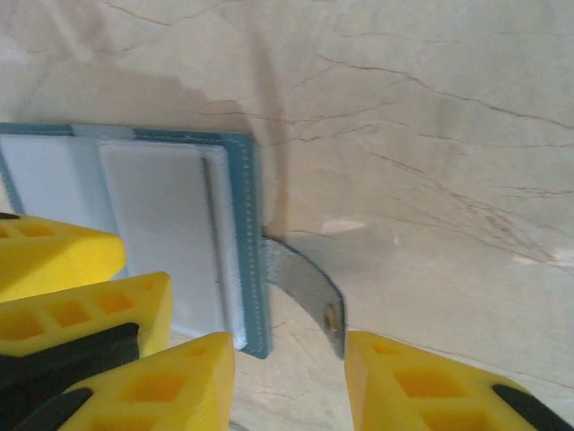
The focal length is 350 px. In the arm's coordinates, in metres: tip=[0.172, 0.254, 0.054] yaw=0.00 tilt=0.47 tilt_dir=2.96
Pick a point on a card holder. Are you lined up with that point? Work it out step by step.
Card holder: pixel (176, 192)
Going straight down, the gripper lands at: (342, 269)
Error right in the image ≈ -0.068 m
Error up in the image ≈ 0.024 m
Image right, in the arm's axes = (cos(yaw), sin(yaw)) = (cos(0.00), sin(0.00)) = (1.000, 0.000)
Image up, in the arm's axes = (-sin(yaw), cos(yaw)) = (0.000, 1.000)
Move = error right × image right + error up × image up = -0.068 × (1.000, 0.000) + 0.024 × (0.000, 1.000) = (-0.068, 0.024) m
Goal = tip + move = (0.172, 0.254) + (-0.068, 0.024) = (0.104, 0.278) m
Distance to move = √((-0.068)² + 0.024²) = 0.072 m
Lined up (within 0.02 m)? 0.072 ≥ 0.02, so no
